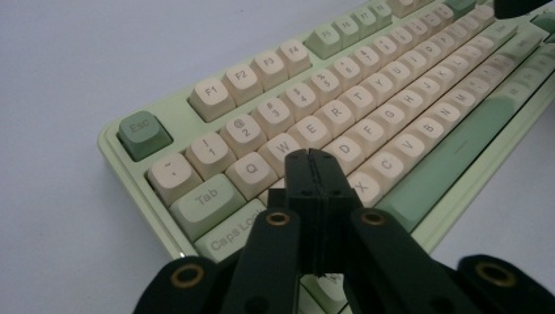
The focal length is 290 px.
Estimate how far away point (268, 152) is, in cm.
13.4
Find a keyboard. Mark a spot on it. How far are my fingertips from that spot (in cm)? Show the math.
Where the fingertips would meet: at (301, 176), depth: about 11.4 cm
Keyboard: at (407, 88), depth: about 17.1 cm
Forward = object depth - fingertip depth = 17.1 - 11.4 = 5.7 cm
Right of the fingertips: about 6.9 cm
Down from the fingertips: about -4.9 cm
Total distance = sqrt(forward^2 + right^2 + down^2) = sqrt(5.7^2 + 6.9^2 + (-4.9)^2) = 10.2 cm
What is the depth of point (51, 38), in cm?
21.6
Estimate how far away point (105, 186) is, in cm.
15.2
